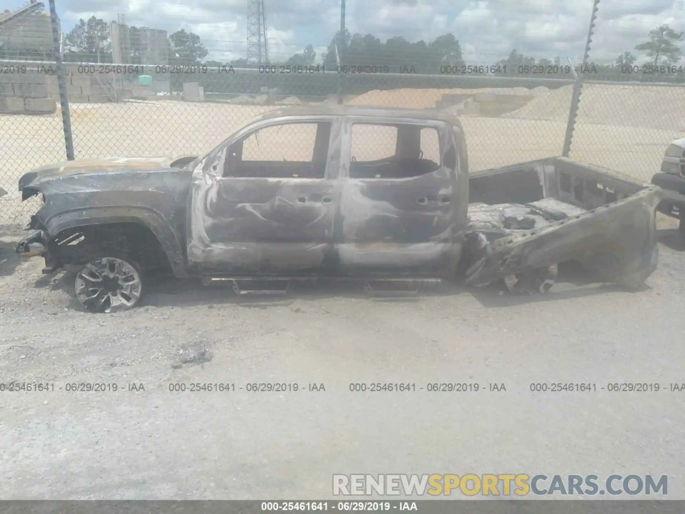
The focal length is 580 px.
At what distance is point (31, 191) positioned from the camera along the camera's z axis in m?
5.23

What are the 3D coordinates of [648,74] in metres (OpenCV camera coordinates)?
(5.49, -3.28, 10.44)

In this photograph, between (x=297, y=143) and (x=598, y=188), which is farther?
(x=297, y=143)

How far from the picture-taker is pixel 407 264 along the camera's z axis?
17.8 ft

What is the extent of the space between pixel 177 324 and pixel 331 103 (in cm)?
398

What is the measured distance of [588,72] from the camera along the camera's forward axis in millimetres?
8469

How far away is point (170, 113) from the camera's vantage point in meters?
19.9

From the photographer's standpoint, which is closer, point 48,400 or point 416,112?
point 48,400

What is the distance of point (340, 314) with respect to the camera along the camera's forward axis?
5246 mm

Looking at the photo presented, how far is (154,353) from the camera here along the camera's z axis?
447 cm

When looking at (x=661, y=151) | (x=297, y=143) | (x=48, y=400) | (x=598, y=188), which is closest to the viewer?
(x=48, y=400)

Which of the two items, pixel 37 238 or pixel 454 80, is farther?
pixel 454 80

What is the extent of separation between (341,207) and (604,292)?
117 inches

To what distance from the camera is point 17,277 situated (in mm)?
5926

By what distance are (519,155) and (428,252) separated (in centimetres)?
1129

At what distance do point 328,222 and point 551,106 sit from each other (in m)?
30.2

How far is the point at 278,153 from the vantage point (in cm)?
1080

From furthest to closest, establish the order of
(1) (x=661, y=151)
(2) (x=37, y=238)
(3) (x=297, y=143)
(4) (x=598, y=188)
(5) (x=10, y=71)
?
(1) (x=661, y=151)
(3) (x=297, y=143)
(5) (x=10, y=71)
(4) (x=598, y=188)
(2) (x=37, y=238)

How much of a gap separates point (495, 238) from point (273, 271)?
2.18 metres

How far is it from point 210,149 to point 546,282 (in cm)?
352

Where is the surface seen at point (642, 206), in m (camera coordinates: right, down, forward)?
(2.91, -0.49, 5.64)

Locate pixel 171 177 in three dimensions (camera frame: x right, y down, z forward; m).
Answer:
(-1.50, -0.70, 5.10)

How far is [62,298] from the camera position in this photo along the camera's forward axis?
544 cm
